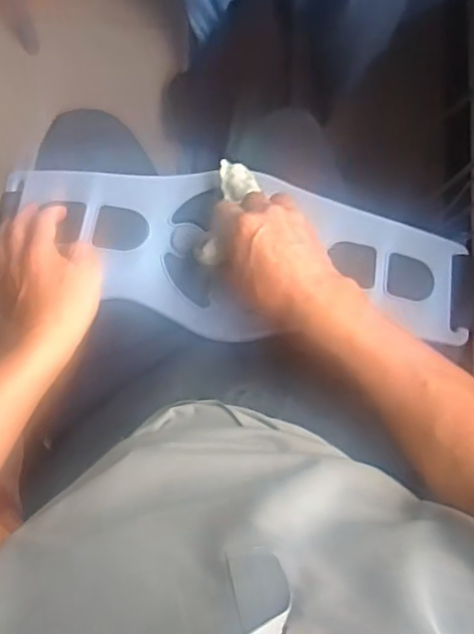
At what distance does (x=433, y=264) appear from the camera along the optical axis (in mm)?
610

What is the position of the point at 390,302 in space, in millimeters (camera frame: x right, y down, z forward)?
(147, -12, 594)

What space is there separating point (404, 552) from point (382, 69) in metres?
1.261

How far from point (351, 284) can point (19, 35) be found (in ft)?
3.444

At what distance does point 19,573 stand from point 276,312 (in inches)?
10.90

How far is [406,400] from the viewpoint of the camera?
0.445 m

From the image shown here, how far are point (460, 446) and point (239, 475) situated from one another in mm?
158

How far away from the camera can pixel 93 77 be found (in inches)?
51.02

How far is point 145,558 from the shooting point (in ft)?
0.975

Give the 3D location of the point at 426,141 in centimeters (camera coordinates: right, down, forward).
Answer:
(40.2, -36.8, 136.3)

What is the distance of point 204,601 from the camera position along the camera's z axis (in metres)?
0.262

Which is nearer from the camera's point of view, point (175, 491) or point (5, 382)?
point (175, 491)

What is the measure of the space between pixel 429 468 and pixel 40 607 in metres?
0.283

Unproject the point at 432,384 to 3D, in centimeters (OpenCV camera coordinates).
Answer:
(13.9, 4.9, 43.7)

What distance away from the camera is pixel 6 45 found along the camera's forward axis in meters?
1.242

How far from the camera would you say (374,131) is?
4.709ft

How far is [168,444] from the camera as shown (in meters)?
0.426

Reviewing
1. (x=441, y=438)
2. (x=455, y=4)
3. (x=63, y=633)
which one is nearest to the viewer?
(x=63, y=633)

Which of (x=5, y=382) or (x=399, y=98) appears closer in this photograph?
(x=5, y=382)

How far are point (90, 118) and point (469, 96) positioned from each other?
76.8cm

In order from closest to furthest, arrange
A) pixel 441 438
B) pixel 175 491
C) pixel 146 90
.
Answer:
1. pixel 175 491
2. pixel 441 438
3. pixel 146 90

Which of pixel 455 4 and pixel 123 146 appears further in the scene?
pixel 455 4

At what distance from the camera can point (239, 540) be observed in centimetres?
30.2
